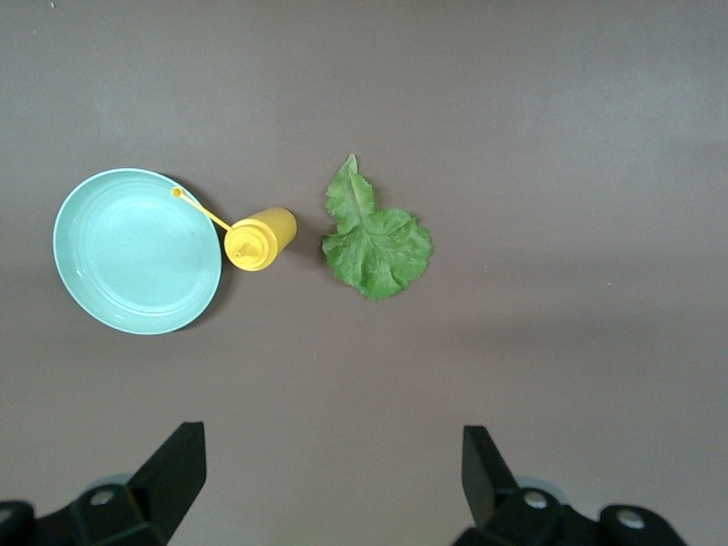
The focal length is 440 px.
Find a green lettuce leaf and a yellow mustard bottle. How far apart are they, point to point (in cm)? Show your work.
Green lettuce leaf: pixel (375, 245), depth ≈ 52.3 cm
Yellow mustard bottle: pixel (261, 240), depth ≈ 38.3 cm
Gap in the image plane ≈ 10.3 cm
Depth gap = 52.3 - 38.3 = 14.0 cm
Straight-line distance = √(gap in the image plane² + depth gap²) = √(10.3² + 14.0²) = 17.4 cm
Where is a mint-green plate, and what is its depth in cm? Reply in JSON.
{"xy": [137, 267], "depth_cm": 53.7}
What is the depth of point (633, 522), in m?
0.09
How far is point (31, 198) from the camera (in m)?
0.53
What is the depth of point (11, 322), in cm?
56.1
